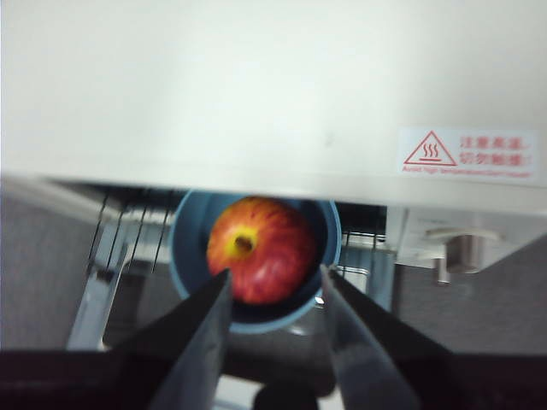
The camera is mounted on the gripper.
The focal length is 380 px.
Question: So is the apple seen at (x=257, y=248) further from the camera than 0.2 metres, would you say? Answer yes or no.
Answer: yes

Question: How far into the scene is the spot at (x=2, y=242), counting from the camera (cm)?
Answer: 47.1 centimetres

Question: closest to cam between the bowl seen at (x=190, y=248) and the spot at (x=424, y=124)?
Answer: the spot at (x=424, y=124)

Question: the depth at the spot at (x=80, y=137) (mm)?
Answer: 224 millimetres

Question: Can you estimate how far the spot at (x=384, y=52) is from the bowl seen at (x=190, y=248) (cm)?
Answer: 18.0 centimetres

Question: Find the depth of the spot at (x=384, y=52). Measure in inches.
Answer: 7.5 inches

